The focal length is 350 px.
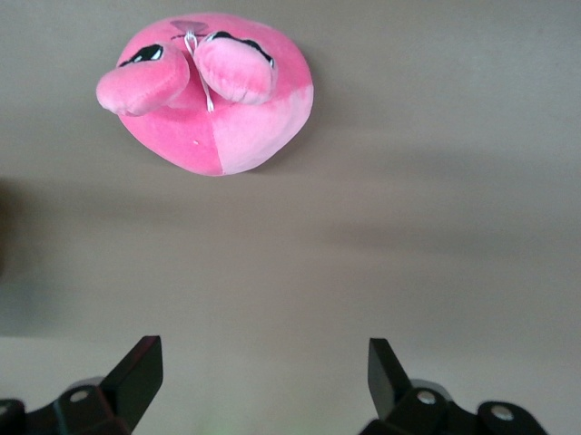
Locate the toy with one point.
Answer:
(213, 90)

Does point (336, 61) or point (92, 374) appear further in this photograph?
point (92, 374)

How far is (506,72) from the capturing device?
390 mm

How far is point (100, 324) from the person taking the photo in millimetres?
525

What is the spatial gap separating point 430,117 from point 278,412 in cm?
51.4

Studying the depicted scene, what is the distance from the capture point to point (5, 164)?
435mm

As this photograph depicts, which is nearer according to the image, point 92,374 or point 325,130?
point 325,130

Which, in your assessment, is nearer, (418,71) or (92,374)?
(418,71)

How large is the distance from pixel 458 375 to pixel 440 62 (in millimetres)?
464

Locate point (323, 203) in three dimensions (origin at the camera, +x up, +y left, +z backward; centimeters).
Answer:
(2.0, -3.9, -45.0)

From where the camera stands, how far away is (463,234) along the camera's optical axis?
0.462m

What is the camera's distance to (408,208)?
451 mm

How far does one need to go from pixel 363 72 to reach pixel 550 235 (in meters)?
0.329

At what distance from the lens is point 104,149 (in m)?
0.428

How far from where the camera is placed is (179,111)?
26.0 centimetres

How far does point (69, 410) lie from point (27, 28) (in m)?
0.445

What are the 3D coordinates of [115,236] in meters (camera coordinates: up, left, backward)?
(-0.023, 0.238, -0.470)

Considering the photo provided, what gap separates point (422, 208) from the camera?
1.477 ft
